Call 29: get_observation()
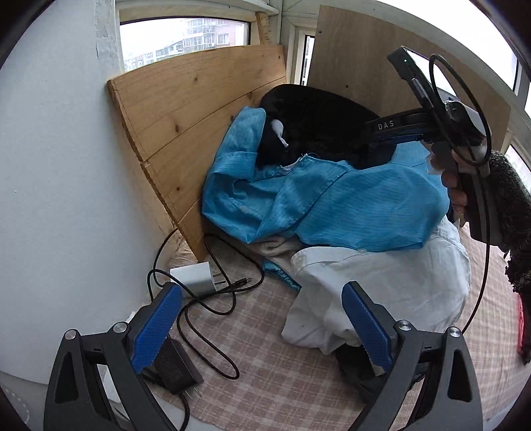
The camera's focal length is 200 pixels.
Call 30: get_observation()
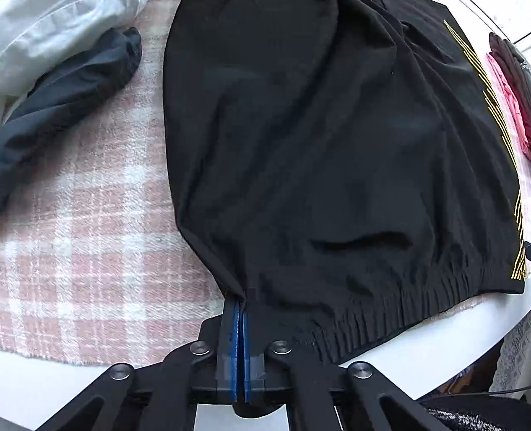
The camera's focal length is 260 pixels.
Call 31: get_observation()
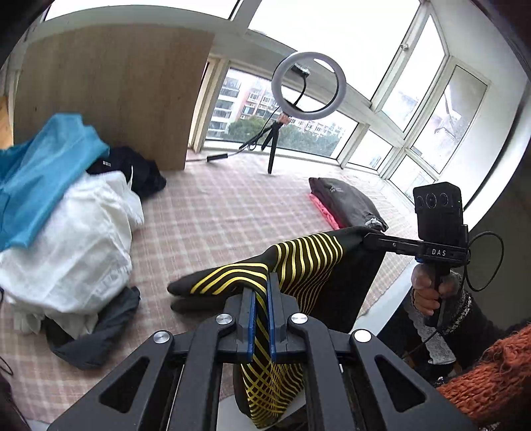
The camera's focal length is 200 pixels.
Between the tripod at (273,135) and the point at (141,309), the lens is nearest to the point at (141,309).
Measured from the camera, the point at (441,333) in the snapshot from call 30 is 6.0 inches away.
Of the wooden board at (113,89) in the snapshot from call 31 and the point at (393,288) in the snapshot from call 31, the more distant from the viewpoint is the point at (393,288) in the snapshot from call 31.
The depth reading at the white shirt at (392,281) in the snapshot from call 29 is 6.9 inches.
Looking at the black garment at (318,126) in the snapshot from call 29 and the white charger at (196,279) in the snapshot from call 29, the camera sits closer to the white charger.
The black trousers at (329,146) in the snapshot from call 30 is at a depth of 5.4 inches.
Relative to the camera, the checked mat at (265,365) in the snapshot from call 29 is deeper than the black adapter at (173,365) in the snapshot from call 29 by 1.3 inches.
